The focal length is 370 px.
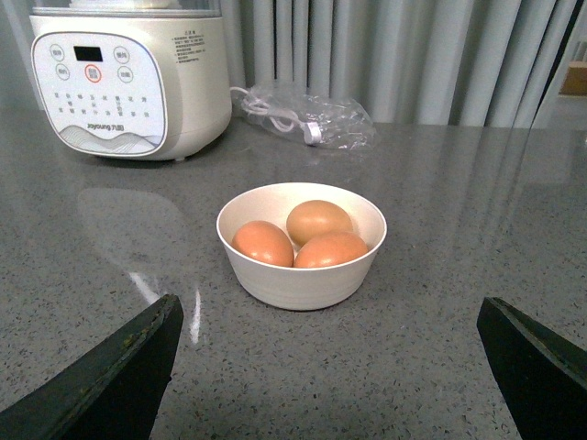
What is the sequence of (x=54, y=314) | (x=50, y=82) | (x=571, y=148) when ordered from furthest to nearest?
(x=571, y=148), (x=50, y=82), (x=54, y=314)

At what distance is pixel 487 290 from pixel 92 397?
27.0 cm

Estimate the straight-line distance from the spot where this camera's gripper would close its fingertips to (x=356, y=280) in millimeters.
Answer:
142

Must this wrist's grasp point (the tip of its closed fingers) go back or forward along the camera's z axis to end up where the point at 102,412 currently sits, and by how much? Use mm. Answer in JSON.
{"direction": "back", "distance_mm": 32}

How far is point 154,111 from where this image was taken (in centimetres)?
40.0

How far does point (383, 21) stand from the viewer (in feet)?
1.949

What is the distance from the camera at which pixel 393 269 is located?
28.7 cm

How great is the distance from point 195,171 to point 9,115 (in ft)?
1.554

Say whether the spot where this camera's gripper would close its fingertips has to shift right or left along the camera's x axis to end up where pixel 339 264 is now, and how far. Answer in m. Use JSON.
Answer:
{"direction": "right", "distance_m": 0.020}

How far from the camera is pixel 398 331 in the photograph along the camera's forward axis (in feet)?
0.760

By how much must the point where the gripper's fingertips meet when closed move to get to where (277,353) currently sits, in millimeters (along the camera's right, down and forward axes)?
(-18, 54, 115)

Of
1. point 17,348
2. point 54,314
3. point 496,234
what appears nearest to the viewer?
point 17,348

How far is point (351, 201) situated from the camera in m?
0.292

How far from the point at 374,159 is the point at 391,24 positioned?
0.258 meters

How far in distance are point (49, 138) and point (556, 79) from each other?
83.0cm

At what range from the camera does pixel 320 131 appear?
0.525 m

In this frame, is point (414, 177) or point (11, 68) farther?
point (11, 68)

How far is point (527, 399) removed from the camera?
8.1cm

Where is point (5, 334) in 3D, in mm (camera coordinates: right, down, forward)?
(-181, 69, 226)

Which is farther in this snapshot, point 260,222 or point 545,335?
point 260,222

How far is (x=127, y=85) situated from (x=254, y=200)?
217 mm

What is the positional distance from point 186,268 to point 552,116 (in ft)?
2.332

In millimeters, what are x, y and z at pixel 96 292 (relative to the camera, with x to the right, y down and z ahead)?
(-141, 49, 258)

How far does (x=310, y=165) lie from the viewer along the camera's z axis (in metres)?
0.475

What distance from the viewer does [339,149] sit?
1.729ft

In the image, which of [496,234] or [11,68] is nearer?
[496,234]

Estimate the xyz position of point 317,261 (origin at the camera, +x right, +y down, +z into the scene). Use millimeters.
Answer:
(15, 23, 228)
